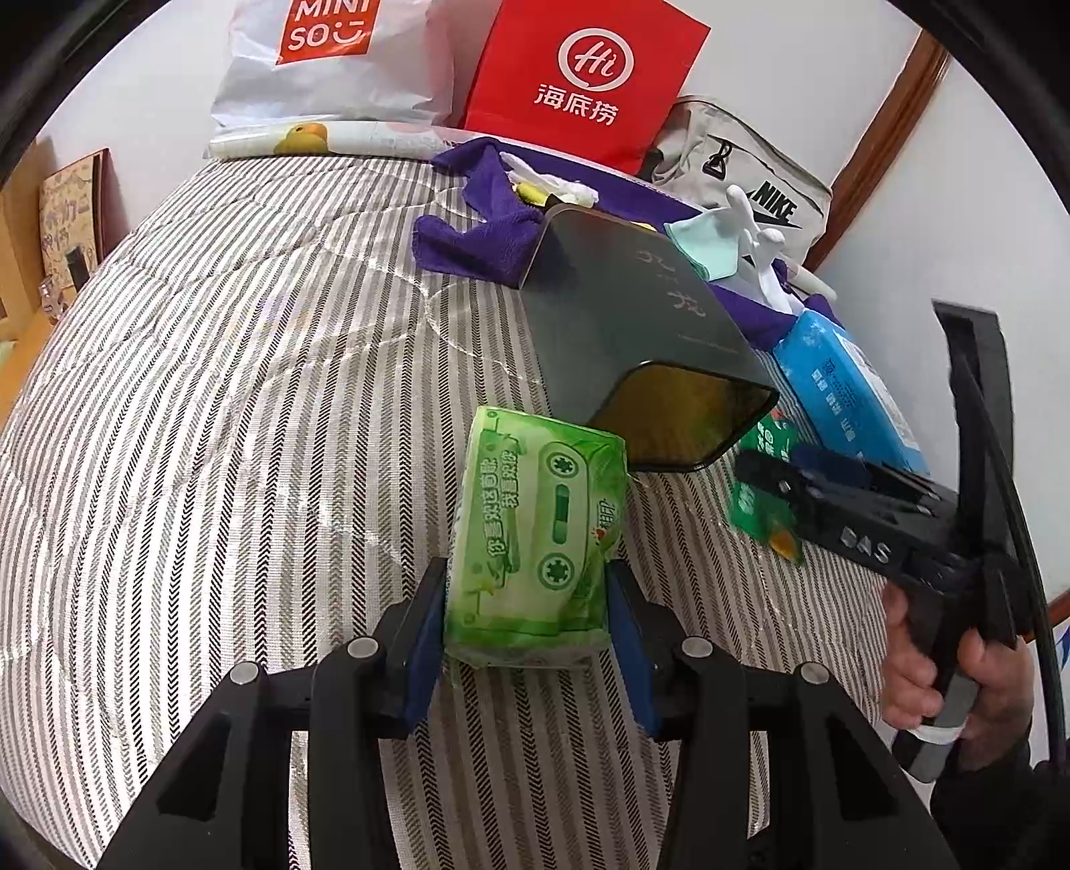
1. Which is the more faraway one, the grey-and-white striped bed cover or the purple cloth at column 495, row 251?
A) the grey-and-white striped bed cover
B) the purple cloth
B
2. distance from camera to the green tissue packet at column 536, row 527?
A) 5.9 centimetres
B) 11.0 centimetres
B
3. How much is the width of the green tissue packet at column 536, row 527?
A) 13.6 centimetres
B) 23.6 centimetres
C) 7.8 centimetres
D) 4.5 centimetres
D
